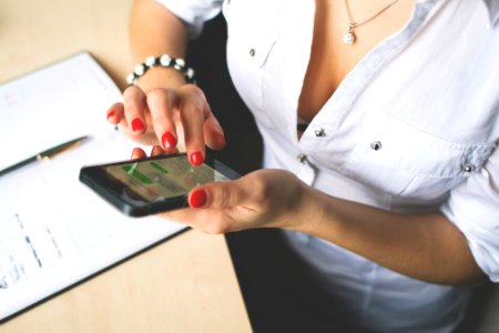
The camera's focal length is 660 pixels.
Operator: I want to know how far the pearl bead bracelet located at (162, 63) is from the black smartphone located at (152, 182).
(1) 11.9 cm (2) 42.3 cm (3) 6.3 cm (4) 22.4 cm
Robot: (4) 22.4 cm
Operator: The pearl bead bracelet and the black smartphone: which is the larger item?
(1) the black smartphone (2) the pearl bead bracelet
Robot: (1) the black smartphone
